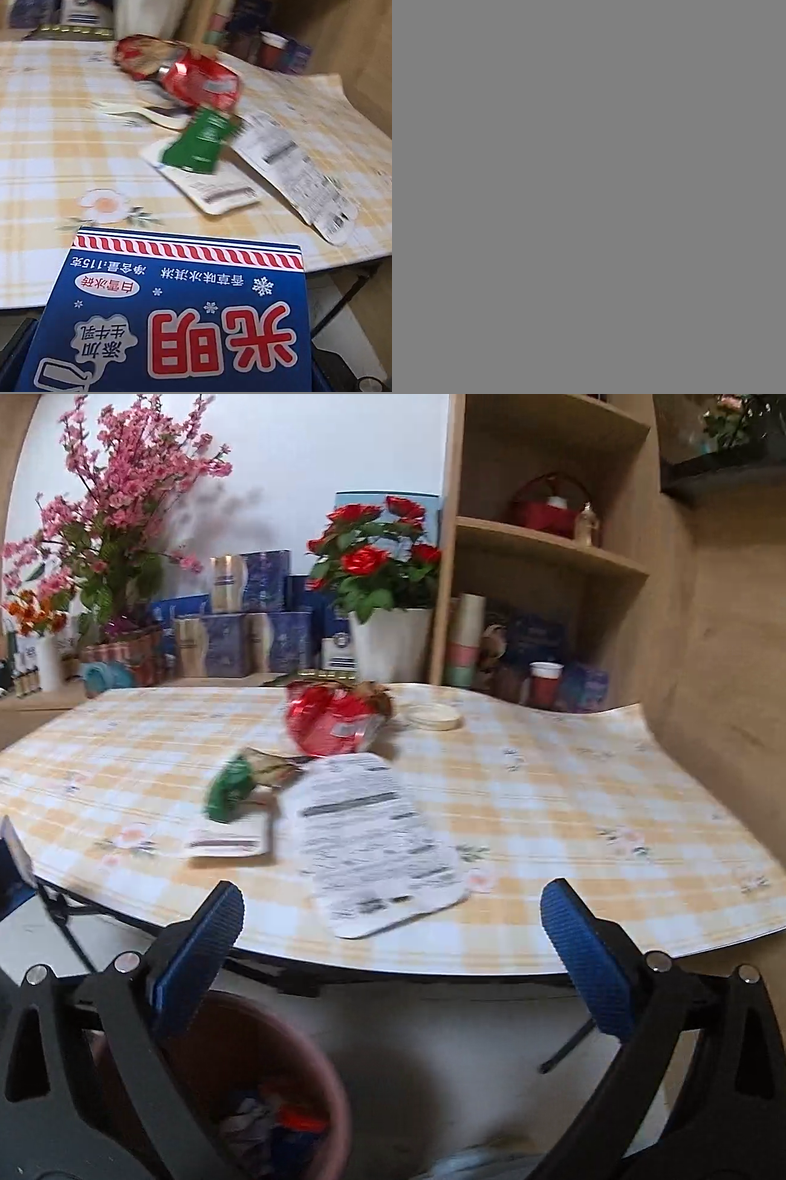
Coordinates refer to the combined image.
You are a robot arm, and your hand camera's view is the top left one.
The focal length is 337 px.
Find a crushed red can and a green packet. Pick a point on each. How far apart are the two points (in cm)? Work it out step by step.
Crushed red can: pixel (201, 81), depth: about 40.1 cm
Green packet: pixel (201, 136), depth: about 27.9 cm
Difference across the image: about 11.1 cm
Depth difference = 40.1 - 27.9 = 12.2 cm
Total distance = sqrt(difference across the image^2 + depth difference^2) = sqrt(11.1^2 + 12.2^2) = 16.5 cm
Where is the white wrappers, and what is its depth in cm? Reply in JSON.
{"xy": [297, 171], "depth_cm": 33.3}
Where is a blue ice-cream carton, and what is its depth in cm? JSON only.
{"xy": [168, 356], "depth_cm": 7.9}
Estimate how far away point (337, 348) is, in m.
0.791
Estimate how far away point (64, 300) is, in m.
0.092
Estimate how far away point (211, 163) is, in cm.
28.2
